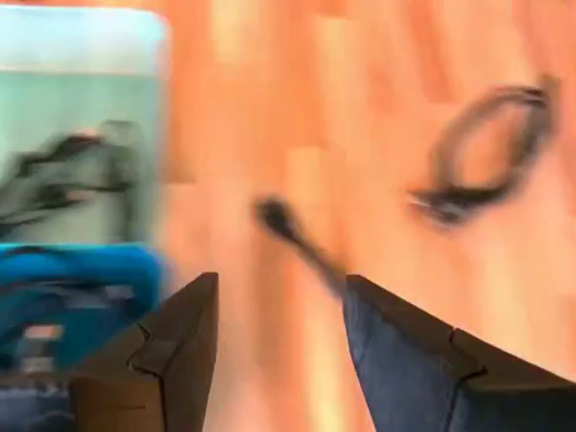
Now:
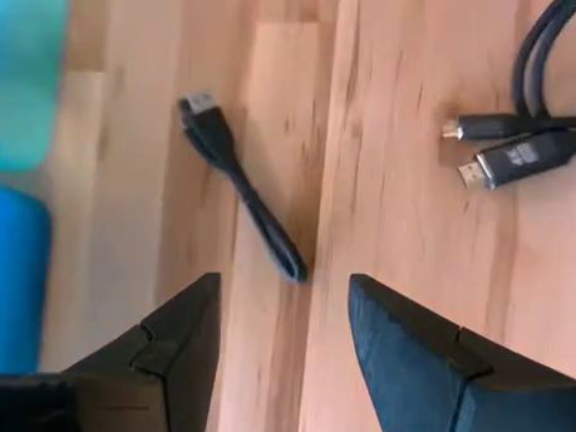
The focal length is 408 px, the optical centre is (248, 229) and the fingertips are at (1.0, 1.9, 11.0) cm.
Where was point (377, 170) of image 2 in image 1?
[375, 228]
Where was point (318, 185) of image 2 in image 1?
[345, 243]
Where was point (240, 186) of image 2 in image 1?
[296, 249]
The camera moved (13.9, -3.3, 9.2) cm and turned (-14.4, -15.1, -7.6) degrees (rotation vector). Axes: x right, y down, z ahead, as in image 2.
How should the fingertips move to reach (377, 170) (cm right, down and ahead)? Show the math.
In image 1: (375, 228)
Lens distortion: small
Without the rotation = (375, 228) rotated by (14.4, 15.1, 7.6) degrees = (519, 144)
Disparity in x = 519 - 377 = 142 px
Pixels from centre = 519 - 248 = 271 px
Depth = (focal length × move right - pixels from centre × move ahead) / disparity = (408 × 13.9 - 271 × 9.2) / 142 = (5671.2 - 2493.2) / 142 = 3178 / 142 = 22.4 cm
Right of the camera = (x - centre x) × depth / focal length = (377 - 248) × 22.4 / 408 = 7.1 cm
Down from the camera = (y - centre y) × depth / focal length = (170 - 229) × 22.4 / 408 = -3.2 cm
Offset = (right, down, depth) - fingertips = (7.1, -3.2, 22.4) - (1.0, 1.9, 11.0) = (6.1, -5.1, 11.4) cm
Between the fingers? no
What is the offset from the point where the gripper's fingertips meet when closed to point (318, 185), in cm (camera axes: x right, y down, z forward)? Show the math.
In image 1: (345, 243)
Lens distortion: small
Without the rotation = (345, 243) rotated by (14.4, 15.1, 7.6) degrees = (477, 157)
Disparity in x = 477 - 318 = 159 px
Pixels from centre = 477 - 248 = 229 px
Depth = (focal length × move right - pixels from centre × move ahead) / disparity = (408 × 13.9 - 229 × 9.2) / 159 = (5671.2 - 2106.8) / 159 = 3564.4 / 159 = 22.4 cm
Right of the camera = (x - centre x) × depth / focal length = (318 - 248) × 22.4 / 408 = 3.8 cm
Down from the camera = (y - centre y) × depth / focal length = (185 - 229) × 22.4 / 408 = -2.4 cm
Offset = (right, down, depth) - fingertips = (3.8, -2.4, 22.4) - (1.0, 1.9, 11.0) = (2.8, -4.3, 11.4) cm
Between the fingers? no
